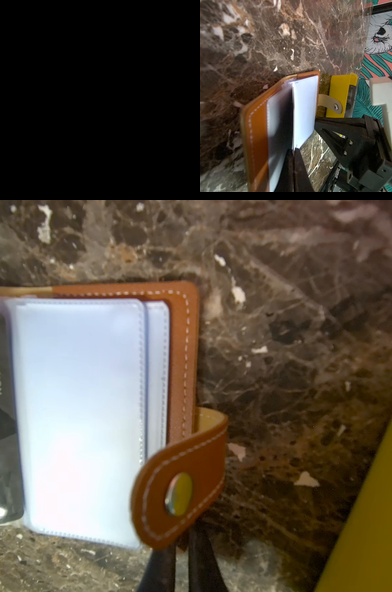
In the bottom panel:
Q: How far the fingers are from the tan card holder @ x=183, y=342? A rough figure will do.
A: around 7 cm
